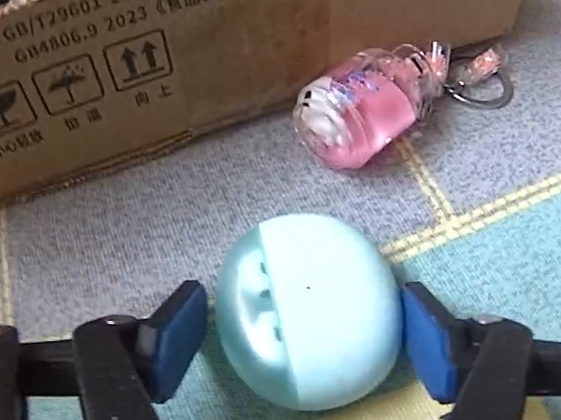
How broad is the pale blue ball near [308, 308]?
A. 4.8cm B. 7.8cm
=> A. 4.8cm
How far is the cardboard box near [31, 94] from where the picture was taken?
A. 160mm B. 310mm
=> A. 160mm
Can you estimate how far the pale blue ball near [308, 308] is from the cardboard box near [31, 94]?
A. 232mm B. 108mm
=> B. 108mm
